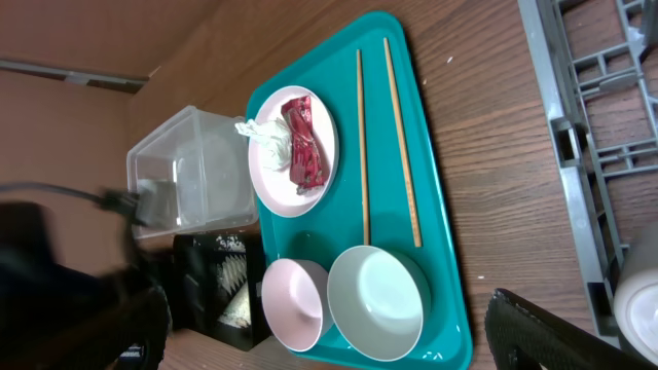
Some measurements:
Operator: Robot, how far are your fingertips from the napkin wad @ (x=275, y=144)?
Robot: ~39 centimetres
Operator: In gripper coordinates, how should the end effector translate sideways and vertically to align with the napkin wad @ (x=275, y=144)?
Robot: left by 7 centimetres, then down by 7 centimetres
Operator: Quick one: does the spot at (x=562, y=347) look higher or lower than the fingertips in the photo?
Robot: lower
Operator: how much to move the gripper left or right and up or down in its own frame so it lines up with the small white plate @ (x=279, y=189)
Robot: left by 7 centimetres, then down by 15 centimetres
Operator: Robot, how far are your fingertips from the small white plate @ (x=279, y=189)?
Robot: ~42 centimetres
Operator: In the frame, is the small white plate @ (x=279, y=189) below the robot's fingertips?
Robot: no
